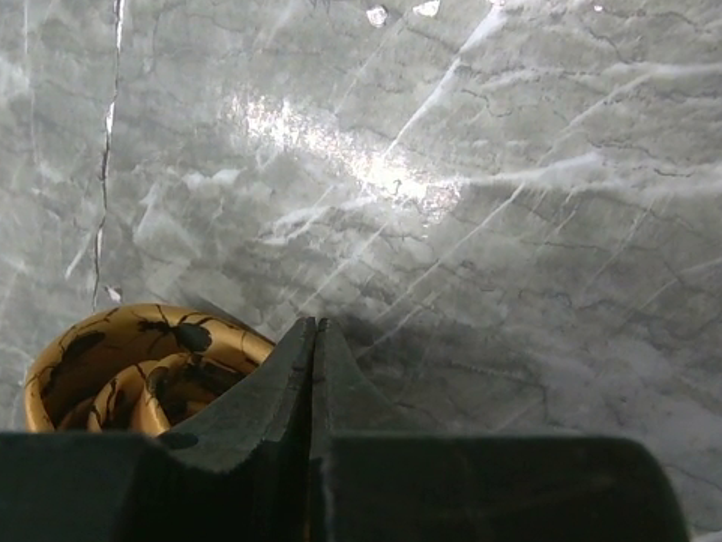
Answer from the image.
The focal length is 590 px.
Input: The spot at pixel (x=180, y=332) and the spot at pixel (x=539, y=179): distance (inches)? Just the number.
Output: 3.8
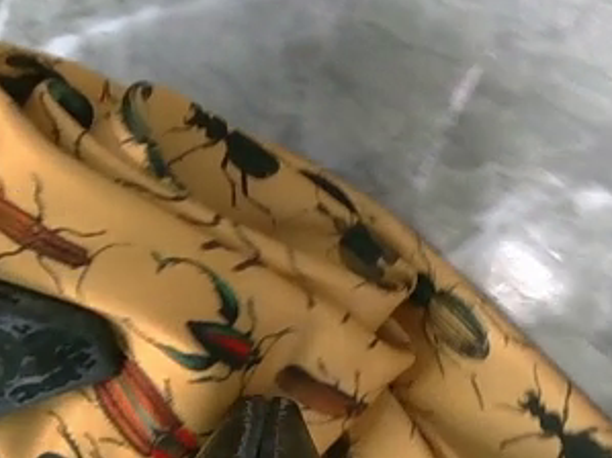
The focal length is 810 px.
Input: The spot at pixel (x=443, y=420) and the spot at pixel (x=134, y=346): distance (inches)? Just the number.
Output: 2.4
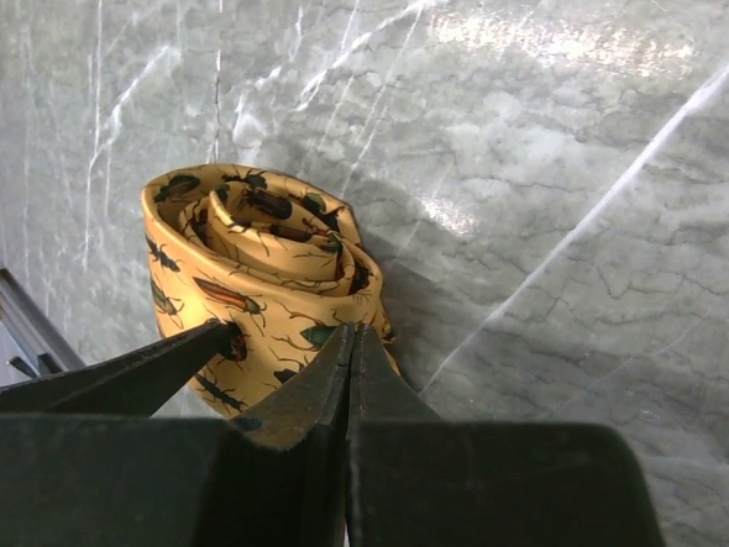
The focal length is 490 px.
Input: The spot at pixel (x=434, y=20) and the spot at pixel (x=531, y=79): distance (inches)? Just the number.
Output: 1.5
